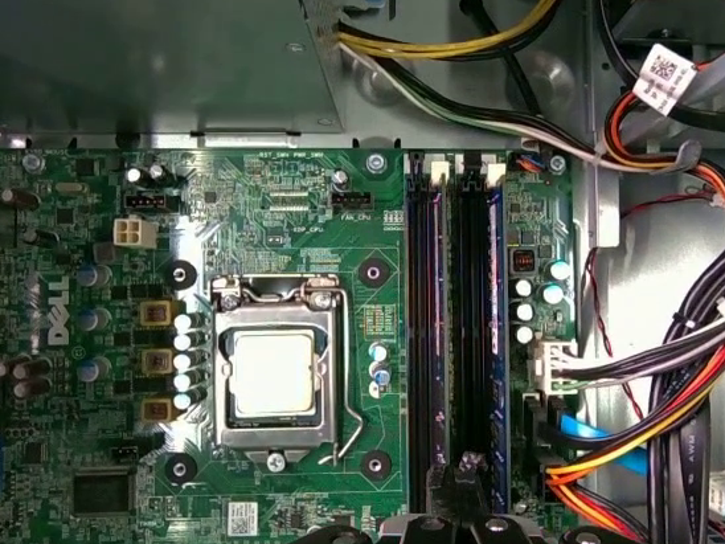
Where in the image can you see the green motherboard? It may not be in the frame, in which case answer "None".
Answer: 357,223
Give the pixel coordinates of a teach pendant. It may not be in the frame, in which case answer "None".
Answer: None
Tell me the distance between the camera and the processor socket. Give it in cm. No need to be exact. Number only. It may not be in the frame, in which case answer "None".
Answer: 20
